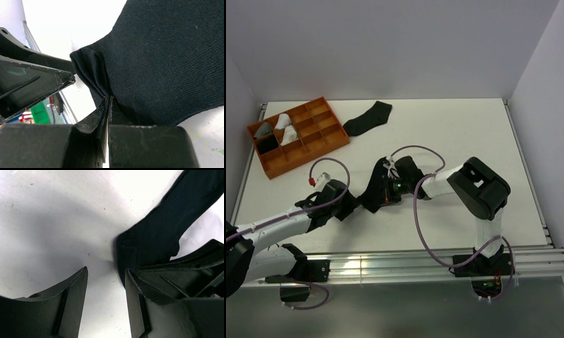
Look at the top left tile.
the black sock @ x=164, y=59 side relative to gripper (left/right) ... Right.
